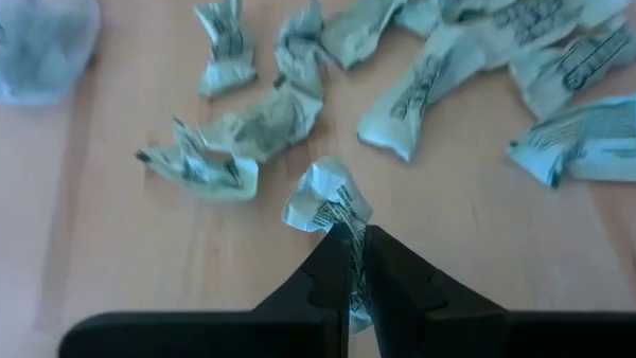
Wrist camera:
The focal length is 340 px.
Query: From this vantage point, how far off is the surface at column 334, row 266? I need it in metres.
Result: The surface at column 334, row 266 sits about 0.076 m away.
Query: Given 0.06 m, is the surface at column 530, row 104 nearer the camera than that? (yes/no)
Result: no
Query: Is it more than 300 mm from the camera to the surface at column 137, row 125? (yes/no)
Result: no
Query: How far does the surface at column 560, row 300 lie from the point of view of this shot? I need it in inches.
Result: 4.3 in, roughly.
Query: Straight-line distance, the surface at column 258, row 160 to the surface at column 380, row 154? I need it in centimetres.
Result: About 4.8 cm.
